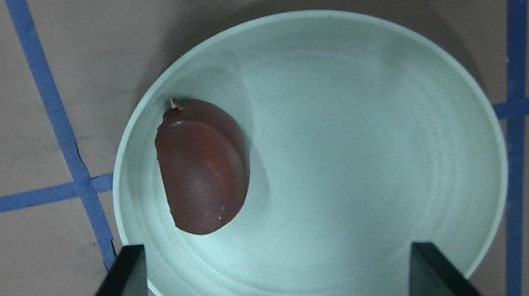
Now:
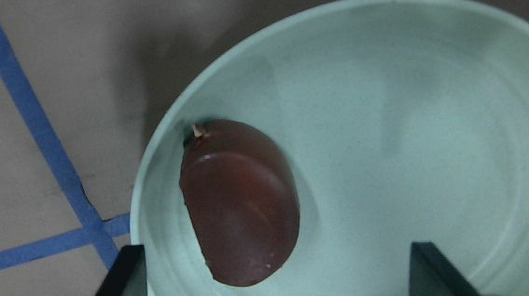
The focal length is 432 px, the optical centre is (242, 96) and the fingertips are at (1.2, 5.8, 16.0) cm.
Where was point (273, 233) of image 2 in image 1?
[225, 190]
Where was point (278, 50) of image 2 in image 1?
[244, 47]
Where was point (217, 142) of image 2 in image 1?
[188, 113]
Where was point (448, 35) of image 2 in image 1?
[379, 50]
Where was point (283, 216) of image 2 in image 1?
[234, 177]
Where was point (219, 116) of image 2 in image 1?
[194, 97]
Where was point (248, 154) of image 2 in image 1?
[211, 125]
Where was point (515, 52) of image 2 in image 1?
[431, 68]
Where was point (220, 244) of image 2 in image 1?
[182, 195]
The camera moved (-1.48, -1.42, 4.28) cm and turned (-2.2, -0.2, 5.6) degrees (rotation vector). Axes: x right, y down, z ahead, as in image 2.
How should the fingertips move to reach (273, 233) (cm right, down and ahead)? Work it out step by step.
Match in image 1: (225, 190)
Lens distortion: small
With the camera's turn undone = (225, 190) rotated by (2.2, 0.2, -5.6) degrees = (235, 174)
Disparity in y = 174 − 233 = -59 px
Pixels from centre = 174 − 96 = 78 px
Depth = (focal length × move down − pixels from centre × move ahead) ÷ disparity = (432 × (-1.42) − 78 × 4.28) ÷ (-59) = (-613.44 − 333.84) ÷ (-59) = -947.28 ÷ (-59) = 16.1 cm
Right of the camera = (x − centre x) × depth ÷ focal length = (273 − 242) × 16.1 ÷ 432 = 1.2 cm
Down from the camera = (y − centre y) × depth ÷ focal length = (233 − 96) × 16.1 ÷ 432 = 5.1 cm
Offset = (right, down, depth) − fingertips = (1.2, 5.1, 16.1) − (1.2, 5.8, 16.0) = (0.0, -0.7, 0.1) cm
Between the fingers? yes
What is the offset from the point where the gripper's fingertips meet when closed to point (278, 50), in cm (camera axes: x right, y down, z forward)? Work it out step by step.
Match in image 1: (244, 47)
Lens distortion: small
With the camera's turn undone = (244, 47) rotated by (2.2, 0.2, -5.6) degrees = (240, 30)
Disparity in x = 240 − 278 = -38 px
Pixels from centre = 240 − 242 = -2 px
Depth = (focal length × move right − pixels from centre × move ahead) ÷ disparity = (432 × (-1.48) − (-2) × 4.28) ÷ (-38) = (-639.36 − (-8.56)) ÷ (-38) = -630.8 ÷ (-38) = 16.6 cm
Right of the camera = (x − centre x) × depth ÷ focal length = (278 − 242) × 16.6 ÷ 432 = 1.4 cm
Down from the camera = (y − centre y) × depth ÷ focal length = (50 − 96) × 16.6 ÷ 432 = -1.8 cm
Offset = (right, down, depth) − fingertips = (1.4, -1.8, 16.6) − (1.2, 5.8, 16.0) = (0.2, -7.6, 0.6) cm
Between the fingers? no
